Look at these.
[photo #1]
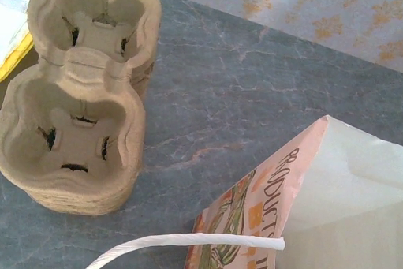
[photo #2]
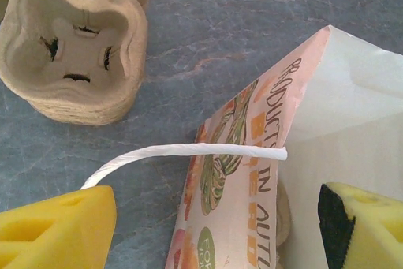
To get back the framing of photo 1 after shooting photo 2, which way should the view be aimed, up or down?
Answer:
up
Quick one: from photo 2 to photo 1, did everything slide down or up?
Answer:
down
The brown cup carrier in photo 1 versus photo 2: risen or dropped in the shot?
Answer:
dropped
